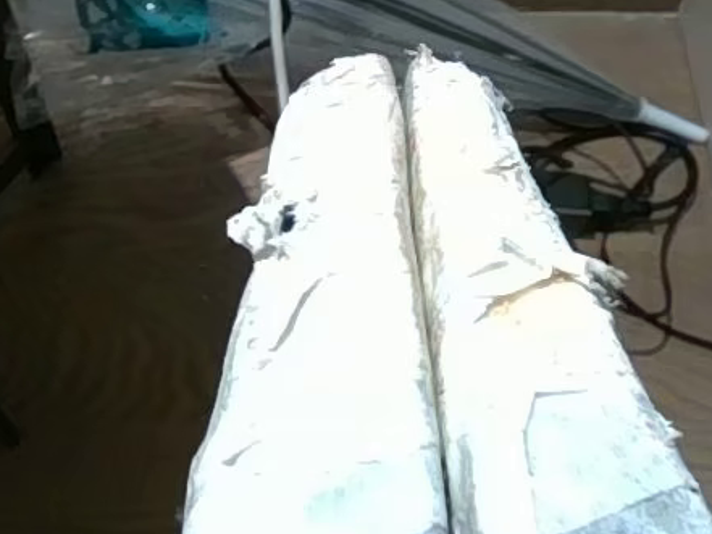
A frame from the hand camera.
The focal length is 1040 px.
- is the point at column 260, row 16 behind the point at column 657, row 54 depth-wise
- no
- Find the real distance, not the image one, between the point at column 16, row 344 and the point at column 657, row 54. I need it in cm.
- 59.5 cm
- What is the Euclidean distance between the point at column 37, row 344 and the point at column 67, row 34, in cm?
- 23.2 cm
